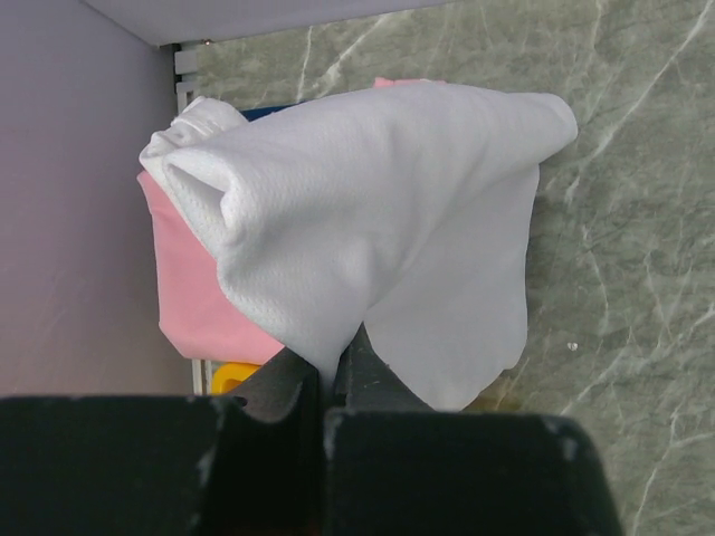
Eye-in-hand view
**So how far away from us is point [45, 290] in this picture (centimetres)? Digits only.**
32.0

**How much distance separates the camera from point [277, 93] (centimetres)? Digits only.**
38.7

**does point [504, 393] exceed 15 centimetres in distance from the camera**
Yes

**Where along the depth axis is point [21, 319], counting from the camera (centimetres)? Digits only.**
30.4

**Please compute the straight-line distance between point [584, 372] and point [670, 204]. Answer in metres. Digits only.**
0.138

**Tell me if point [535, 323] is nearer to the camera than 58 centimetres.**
Yes

